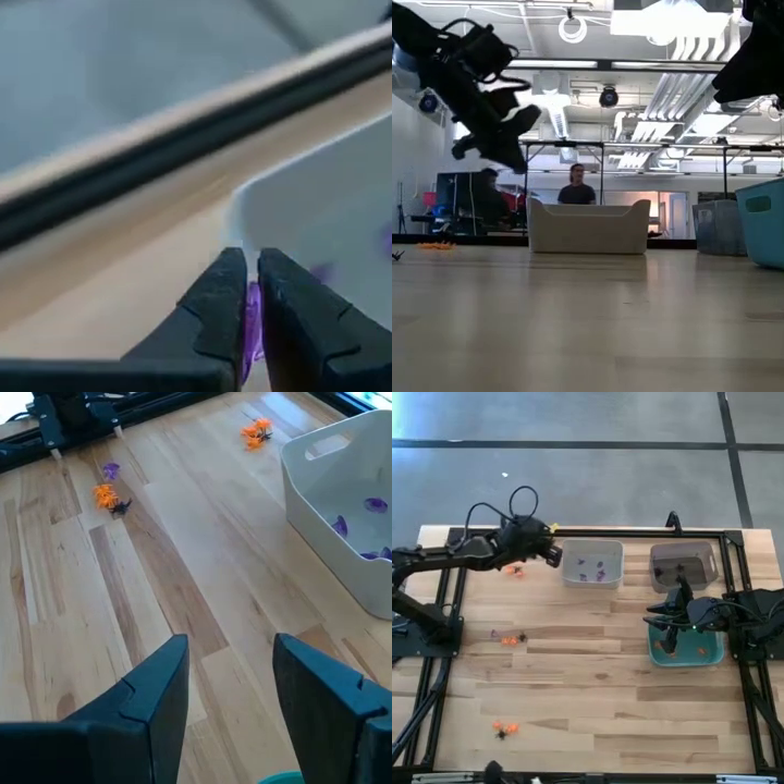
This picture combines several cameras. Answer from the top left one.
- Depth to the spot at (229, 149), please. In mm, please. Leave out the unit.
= 294
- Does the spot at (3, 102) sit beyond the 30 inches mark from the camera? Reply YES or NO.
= YES.
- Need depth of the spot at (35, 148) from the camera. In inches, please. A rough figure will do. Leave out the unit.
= 51
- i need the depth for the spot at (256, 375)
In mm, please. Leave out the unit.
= 228
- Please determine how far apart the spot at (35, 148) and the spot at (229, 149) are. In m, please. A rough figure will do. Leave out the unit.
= 1.11
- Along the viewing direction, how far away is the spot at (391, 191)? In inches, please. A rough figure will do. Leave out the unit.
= 11
